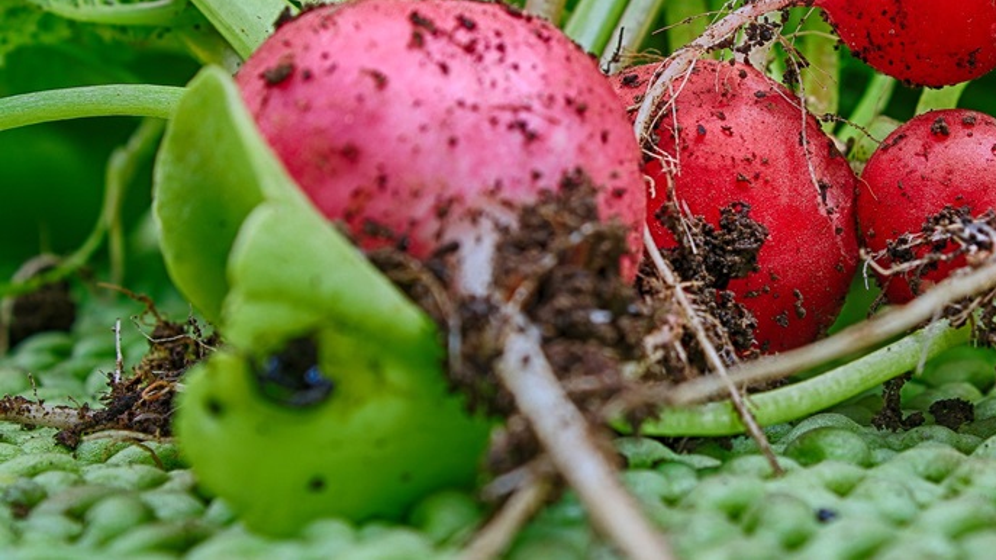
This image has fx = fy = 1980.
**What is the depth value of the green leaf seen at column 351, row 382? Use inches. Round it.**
6 inches.

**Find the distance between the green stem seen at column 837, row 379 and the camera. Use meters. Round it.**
0.17 meters.

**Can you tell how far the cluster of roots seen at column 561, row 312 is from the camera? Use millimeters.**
154 millimeters.

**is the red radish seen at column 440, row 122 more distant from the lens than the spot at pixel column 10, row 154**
No.

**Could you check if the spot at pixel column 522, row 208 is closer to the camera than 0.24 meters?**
Yes.

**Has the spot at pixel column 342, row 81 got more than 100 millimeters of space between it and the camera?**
Yes.

